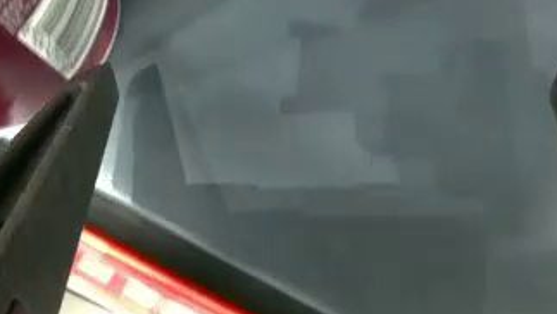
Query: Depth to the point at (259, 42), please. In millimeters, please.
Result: 146 mm.
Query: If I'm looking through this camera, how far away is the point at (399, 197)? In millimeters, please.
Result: 146 mm.
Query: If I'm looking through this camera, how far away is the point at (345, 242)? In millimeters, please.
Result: 142 mm.
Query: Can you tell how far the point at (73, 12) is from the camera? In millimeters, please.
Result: 112 mm.
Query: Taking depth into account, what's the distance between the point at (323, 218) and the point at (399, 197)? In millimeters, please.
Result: 21 mm.
